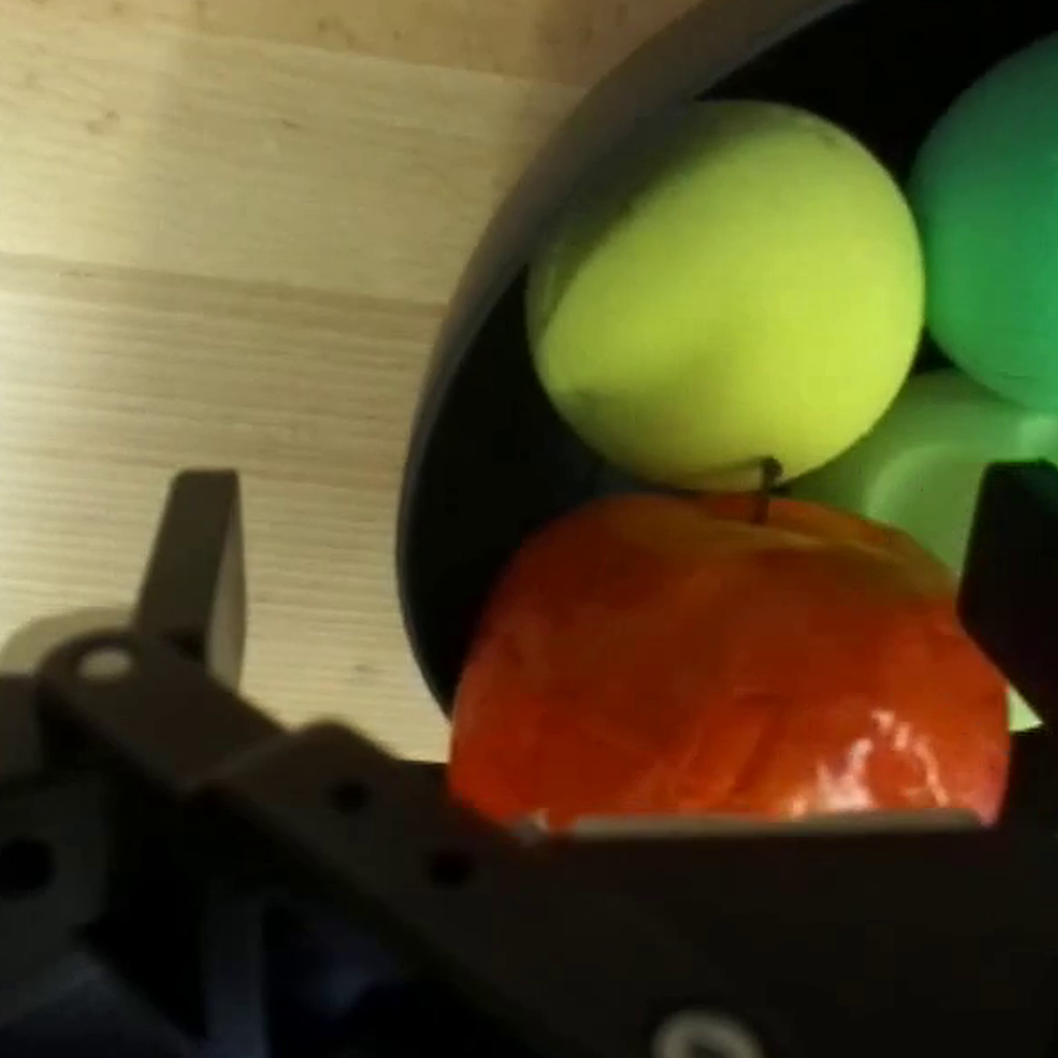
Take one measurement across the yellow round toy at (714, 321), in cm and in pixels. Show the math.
Real span ≈ 5.8 cm
Edges: (578, 434), (891, 177)
Span in pixels = √((891 − 578)² + (434 − 177)²) = 405 px
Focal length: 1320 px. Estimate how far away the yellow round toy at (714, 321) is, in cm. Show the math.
Distance = focal length × real span ÷ span in pixels = 1320 × 5.8 ÷ 405 = 18.9 cm
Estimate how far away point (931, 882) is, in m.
0.09
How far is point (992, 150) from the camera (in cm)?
19.0
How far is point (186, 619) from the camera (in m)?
0.12
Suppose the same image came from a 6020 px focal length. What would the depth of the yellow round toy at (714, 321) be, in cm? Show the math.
Distance = focal length × real span ÷ span in pixels = 6020 × 5.8 ÷ 405 = 86.2 cm
